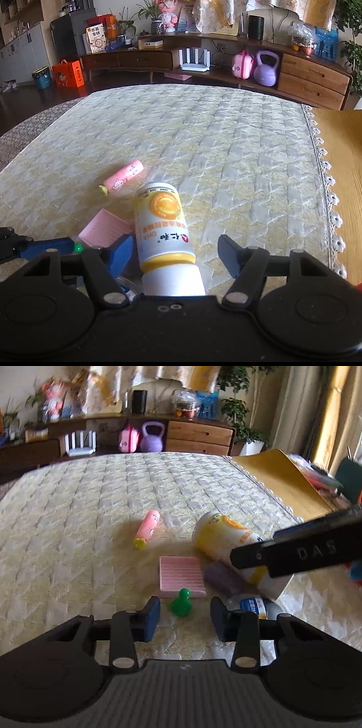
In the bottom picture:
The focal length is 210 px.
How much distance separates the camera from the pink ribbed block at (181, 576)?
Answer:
189 millimeters
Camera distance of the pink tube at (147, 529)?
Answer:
225 millimeters
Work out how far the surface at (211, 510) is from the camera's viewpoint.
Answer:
305 millimeters
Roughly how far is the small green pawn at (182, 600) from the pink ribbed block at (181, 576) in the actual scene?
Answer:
32 millimeters
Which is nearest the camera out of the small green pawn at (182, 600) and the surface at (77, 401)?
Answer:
the small green pawn at (182, 600)
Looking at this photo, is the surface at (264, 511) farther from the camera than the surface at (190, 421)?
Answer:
no
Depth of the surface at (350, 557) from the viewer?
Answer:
73 millimeters
